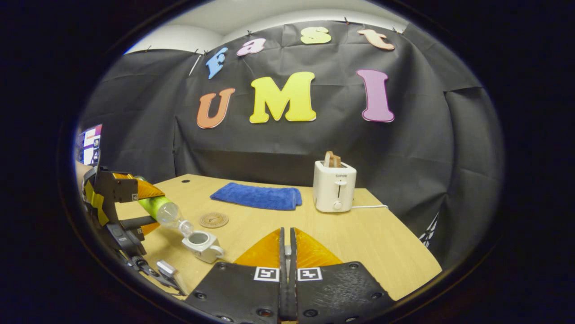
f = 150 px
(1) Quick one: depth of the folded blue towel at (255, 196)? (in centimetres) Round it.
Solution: 61
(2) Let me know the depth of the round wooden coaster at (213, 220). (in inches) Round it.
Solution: 16
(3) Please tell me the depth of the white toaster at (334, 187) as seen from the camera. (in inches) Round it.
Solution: 18
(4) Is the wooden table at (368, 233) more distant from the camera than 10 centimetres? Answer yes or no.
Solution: Yes.
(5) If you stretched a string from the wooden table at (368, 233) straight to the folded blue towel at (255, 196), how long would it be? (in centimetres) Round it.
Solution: 45
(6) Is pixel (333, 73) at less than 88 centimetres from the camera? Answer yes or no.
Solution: Yes.
